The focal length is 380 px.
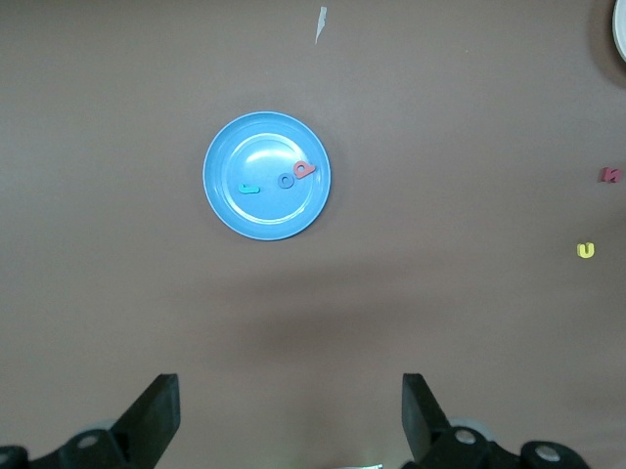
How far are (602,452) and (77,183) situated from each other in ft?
3.37

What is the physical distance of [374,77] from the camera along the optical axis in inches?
23.17

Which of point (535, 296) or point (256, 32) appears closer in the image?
point (256, 32)

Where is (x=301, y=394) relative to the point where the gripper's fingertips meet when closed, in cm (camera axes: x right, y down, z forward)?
(-1.5, 21.2, 50.1)

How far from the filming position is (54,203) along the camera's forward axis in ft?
2.02

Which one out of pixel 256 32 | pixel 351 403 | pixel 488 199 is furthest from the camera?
pixel 351 403

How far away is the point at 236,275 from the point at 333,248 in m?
0.17

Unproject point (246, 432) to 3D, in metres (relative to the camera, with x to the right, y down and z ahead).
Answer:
(-0.124, 0.348, 0.676)

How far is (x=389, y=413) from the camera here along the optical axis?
2.200ft

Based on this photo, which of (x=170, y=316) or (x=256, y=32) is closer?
(x=256, y=32)

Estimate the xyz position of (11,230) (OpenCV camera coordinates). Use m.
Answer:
(-0.506, -0.014, 0.623)

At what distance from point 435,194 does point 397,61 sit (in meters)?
0.22

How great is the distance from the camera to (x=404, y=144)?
0.60 meters

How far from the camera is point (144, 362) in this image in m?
0.66

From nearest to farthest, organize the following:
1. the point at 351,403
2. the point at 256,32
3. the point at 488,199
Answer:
the point at 256,32 → the point at 488,199 → the point at 351,403

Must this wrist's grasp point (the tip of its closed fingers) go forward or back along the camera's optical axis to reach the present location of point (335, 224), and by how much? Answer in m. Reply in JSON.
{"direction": "forward", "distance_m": 0.458}

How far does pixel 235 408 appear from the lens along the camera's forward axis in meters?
0.67

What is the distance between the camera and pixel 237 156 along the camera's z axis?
59.7 centimetres

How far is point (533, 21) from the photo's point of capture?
0.58 m

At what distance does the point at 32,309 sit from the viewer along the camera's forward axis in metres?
0.64

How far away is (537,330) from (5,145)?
0.93 metres

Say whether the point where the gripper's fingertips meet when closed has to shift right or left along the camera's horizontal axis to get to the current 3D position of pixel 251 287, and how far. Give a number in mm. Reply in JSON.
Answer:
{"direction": "left", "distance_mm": 97}

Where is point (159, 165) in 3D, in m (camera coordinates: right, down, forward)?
(-0.251, -0.118, 0.608)

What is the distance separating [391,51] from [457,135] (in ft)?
0.55

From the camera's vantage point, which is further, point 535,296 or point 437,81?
point 535,296

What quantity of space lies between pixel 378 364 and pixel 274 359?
0.591 ft

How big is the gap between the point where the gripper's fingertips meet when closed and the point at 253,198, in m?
0.47
